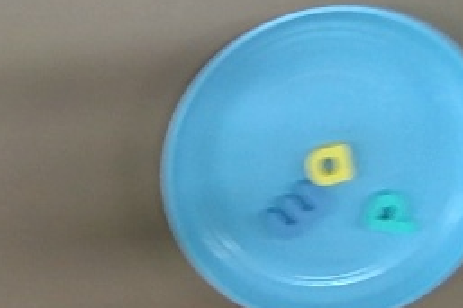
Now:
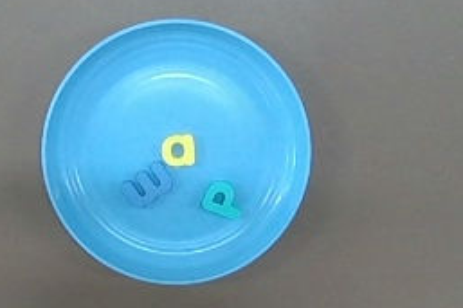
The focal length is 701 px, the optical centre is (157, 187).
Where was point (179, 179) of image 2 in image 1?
[332, 199]
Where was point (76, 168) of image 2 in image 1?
[205, 201]
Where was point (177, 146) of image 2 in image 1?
[328, 161]
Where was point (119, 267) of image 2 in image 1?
out of view
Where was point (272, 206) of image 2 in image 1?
[454, 221]
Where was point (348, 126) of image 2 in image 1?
out of view
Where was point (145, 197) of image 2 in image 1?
[291, 226]
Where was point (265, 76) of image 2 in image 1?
[436, 62]
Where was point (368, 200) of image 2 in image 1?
out of view
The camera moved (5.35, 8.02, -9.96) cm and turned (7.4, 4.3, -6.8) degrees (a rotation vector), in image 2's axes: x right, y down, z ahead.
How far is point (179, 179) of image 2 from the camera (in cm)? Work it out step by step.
Same point in image 1: (332, 199)
Lens distortion: small
Corrected for the turn = (332, 199) rotated by (-7.4, -4.3, 6.8) degrees = (271, 307)
Disparity in y = 307 - 179 = 128 px
Pixels from centre = 307 - 187 = 120 px
Depth = (focal length × move down - pixels from centre × move ahead) / disparity = (701 × 8.02 - 120 × (-9.96)) / 128 = (5622.02 - (-1195.2)) / 128 = 6817.22 / 128 = 53.3 cm
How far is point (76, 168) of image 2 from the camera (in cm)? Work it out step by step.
Same point in image 1: (205, 201)
Lens distortion: small
Corrected for the turn = (205, 201) rotated by (-7.4, -4.3, 6.8) degrees = (145, 295)
Disparity in y = 295 - 168 = 127 px
Pixels from centre = 295 - 187 = 108 px
Depth = (focal length × move down - pixels from centre × move ahead) / disparity = (701 × 8.02 - 108 × (-9.96)) / 127 = (5622.02 - (-1075.68)) / 127 = 6697.7 / 127 = 52.7 cm
